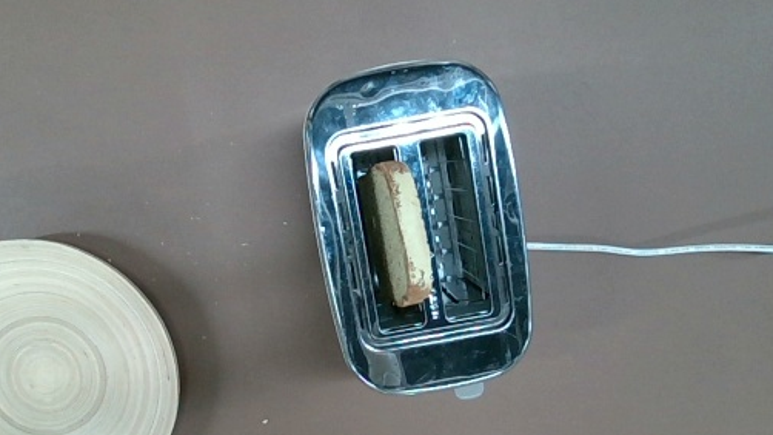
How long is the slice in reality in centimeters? Approximately 10.1 cm
